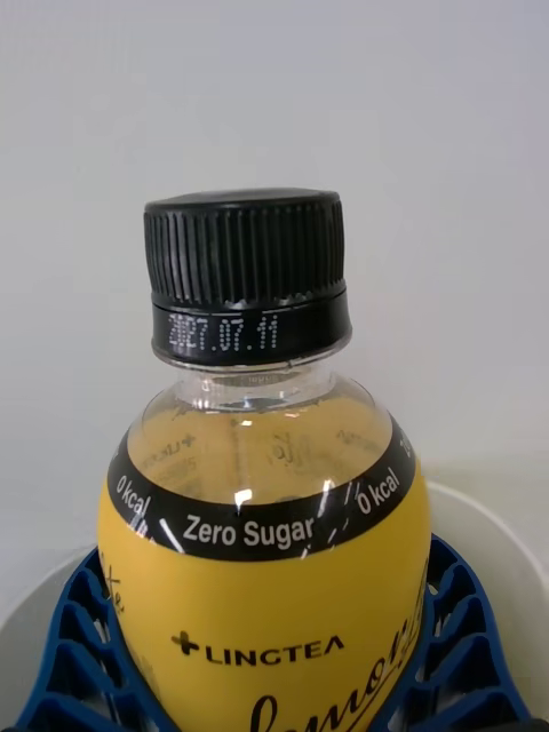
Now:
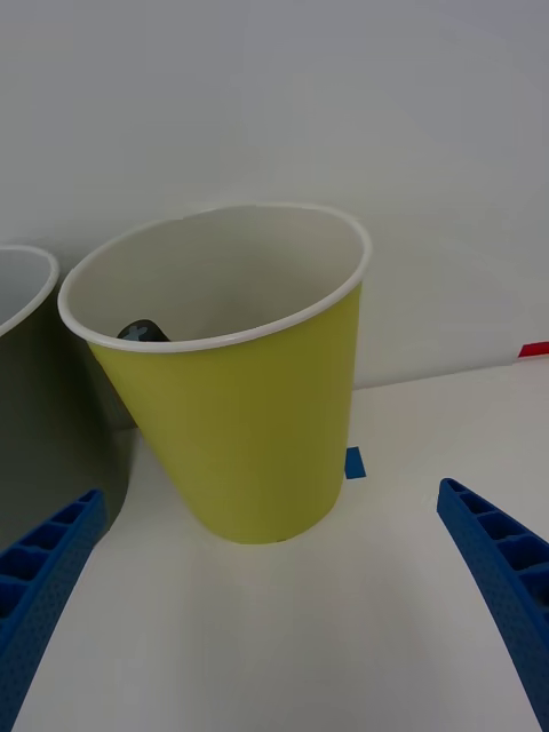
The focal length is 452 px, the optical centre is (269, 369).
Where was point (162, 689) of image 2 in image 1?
out of view
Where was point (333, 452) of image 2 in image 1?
out of view
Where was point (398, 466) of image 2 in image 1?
out of view
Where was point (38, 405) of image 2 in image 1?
out of view
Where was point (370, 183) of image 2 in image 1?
[514, 437]
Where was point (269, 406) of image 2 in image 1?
out of view
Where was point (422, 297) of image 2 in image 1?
out of view
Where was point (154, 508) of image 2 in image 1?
out of view
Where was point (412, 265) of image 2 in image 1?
out of view
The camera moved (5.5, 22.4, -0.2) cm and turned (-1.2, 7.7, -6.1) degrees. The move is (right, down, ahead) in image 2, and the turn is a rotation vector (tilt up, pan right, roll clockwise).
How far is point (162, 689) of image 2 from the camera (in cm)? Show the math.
Match in image 1: out of view, so can't triangulate
Estimated depth: about 30.5 cm
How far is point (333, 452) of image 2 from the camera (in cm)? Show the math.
Match in image 1: out of view, so can't triangulate
Estimated depth: about 35.1 cm
